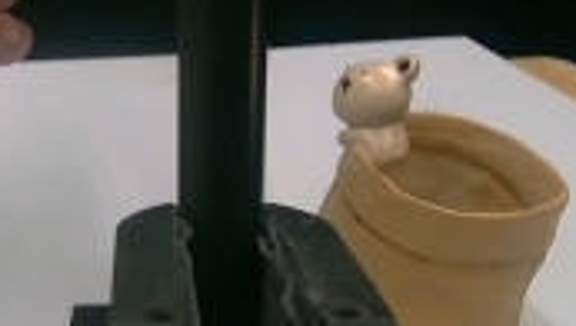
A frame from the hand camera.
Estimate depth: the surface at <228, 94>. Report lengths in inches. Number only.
3.2
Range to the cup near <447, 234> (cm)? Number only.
23.8
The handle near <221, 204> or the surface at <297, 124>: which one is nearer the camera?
handle near <221, 204>
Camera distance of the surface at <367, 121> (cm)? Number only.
26.2
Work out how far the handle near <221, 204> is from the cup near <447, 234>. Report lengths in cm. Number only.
16.4
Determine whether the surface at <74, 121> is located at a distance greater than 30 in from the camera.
no
